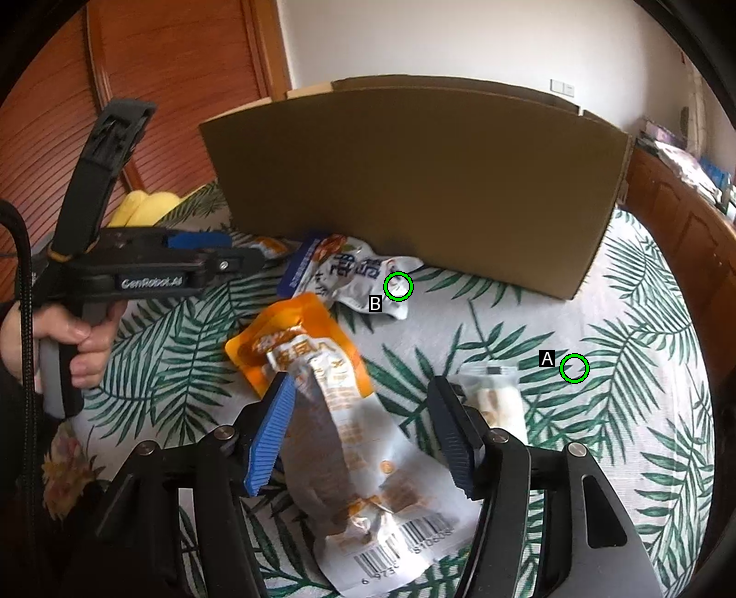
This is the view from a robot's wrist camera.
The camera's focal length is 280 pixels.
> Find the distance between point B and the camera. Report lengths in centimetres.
About 17.5 centimeters.
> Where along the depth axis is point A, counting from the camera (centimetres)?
The depth is 12.7 centimeters.
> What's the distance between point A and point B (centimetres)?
Approximately 12.2 centimeters.
